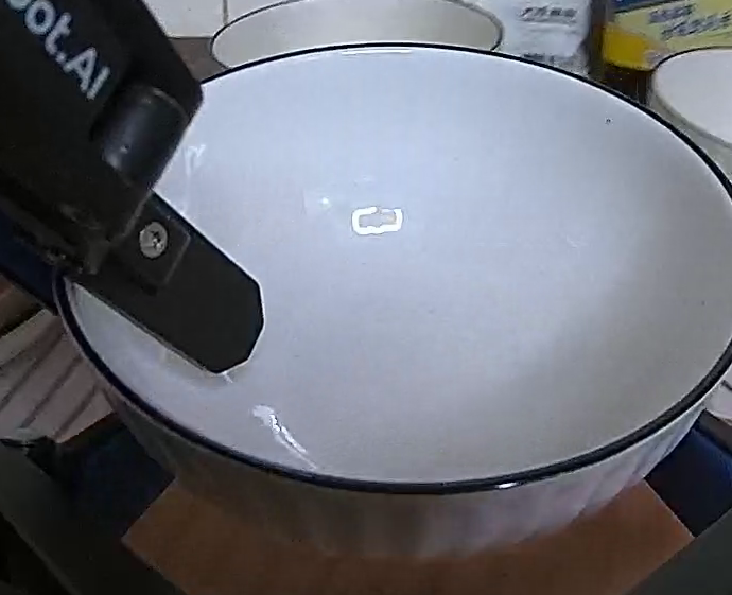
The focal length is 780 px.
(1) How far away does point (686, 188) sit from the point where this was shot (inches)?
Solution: 5in
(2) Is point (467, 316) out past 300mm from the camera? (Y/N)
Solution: N
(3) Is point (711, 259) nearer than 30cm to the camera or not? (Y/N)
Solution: Y
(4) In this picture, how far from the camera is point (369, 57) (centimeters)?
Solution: 17cm
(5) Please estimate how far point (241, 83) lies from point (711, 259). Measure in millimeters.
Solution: 98mm
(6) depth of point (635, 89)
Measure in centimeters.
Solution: 36cm
